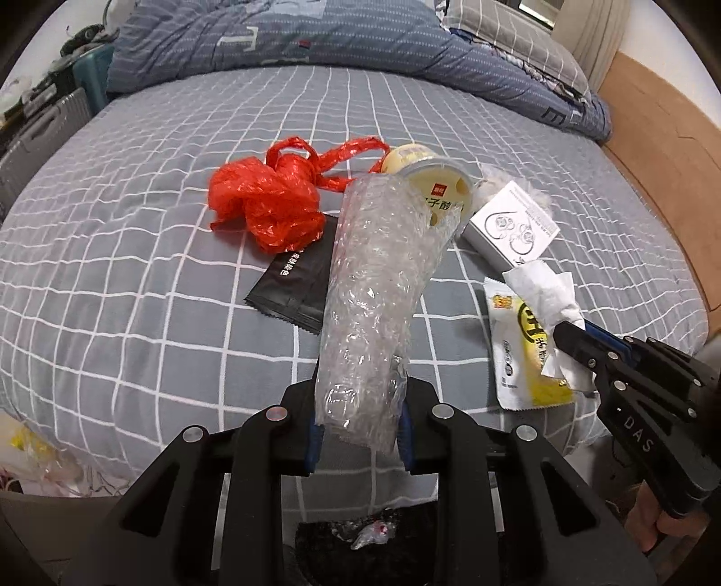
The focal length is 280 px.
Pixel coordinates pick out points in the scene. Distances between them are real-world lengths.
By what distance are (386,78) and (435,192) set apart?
0.661 m

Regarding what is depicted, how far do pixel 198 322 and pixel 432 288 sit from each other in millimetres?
183

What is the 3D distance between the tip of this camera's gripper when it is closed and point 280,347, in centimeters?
7.0

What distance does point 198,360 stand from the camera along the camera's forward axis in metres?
0.159

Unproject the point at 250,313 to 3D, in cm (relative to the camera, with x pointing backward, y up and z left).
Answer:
(-18.7, -1.2, 7.6)

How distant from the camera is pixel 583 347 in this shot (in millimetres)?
118

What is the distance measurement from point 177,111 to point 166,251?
0.445 meters

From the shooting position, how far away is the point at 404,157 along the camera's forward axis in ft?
0.696

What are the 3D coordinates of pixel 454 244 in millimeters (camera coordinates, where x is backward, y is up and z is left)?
(-256, 50, -94)

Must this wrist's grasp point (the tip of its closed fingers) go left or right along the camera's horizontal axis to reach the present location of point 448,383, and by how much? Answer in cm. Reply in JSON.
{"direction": "right", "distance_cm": 6.3}

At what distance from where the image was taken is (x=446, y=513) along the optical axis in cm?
4.3

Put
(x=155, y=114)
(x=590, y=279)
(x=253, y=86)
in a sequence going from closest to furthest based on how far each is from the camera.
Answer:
(x=590, y=279) → (x=155, y=114) → (x=253, y=86)

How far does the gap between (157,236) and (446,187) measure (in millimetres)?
265

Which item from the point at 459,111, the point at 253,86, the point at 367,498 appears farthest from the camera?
the point at 459,111

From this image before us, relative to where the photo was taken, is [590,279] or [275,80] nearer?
[590,279]

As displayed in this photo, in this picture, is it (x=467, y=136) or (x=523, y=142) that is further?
(x=523, y=142)

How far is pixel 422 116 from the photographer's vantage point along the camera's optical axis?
0.453 m

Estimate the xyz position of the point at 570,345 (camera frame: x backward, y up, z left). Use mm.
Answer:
(-128, -29, -127)

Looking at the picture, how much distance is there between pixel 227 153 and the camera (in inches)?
11.52

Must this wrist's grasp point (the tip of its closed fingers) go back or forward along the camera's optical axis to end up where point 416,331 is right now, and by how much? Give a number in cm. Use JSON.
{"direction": "forward", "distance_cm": 6.8}

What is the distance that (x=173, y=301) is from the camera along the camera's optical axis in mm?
175

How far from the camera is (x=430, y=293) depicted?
220mm

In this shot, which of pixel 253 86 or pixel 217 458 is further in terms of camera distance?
pixel 253 86

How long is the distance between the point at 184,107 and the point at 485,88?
2.819 ft

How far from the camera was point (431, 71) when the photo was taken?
2.026 ft

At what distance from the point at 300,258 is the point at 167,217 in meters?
0.153

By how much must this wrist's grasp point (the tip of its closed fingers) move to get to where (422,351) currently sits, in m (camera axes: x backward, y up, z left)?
(-0.060, -0.004, -0.046)
